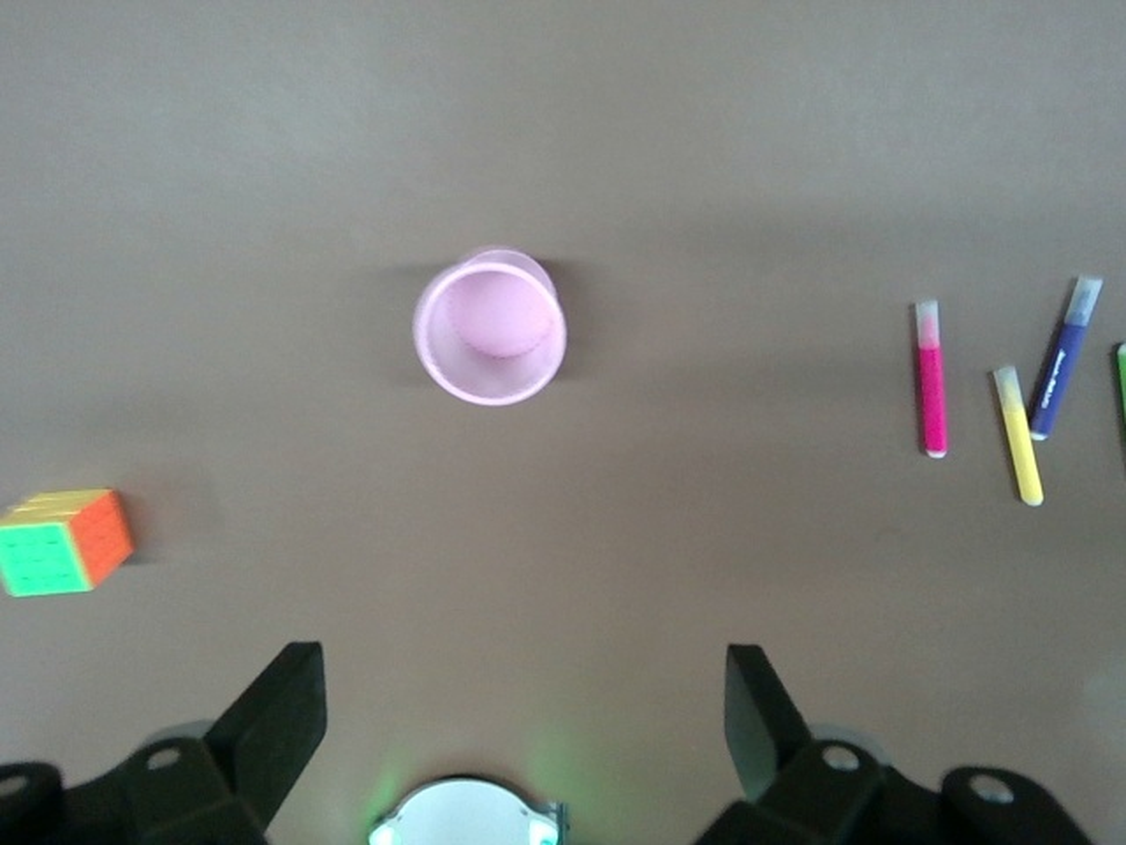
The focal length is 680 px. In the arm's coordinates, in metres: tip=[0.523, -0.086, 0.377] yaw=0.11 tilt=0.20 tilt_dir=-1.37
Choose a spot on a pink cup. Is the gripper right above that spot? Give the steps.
Pink cup: pixel (489, 330)
Spot straight below the gripper: (545, 370)
Error right in the picture ≈ -0.039 m
Error up in the picture ≈ 0.035 m
Picture right, in the arm's axes = (cos(yaw), sin(yaw)) = (cos(0.11), sin(0.11)) = (0.994, 0.110)
Picture up, in the arm's axes = (-sin(yaw), cos(yaw)) = (-0.110, 0.994)
Move = error right * picture right + error up * picture up = -0.039 * (0.994, 0.110) + 0.035 * (-0.110, 0.994) = (-0.043, 0.030) m
Goal = tip + move = (0.523, -0.086) + (-0.043, 0.030) = (0.480, -0.056) m
Distance to move = sqrt((-0.043)^2 + 0.030^2) = 0.052 m
Lined up (within 0.02 m)? 0.052 >= 0.02, so no
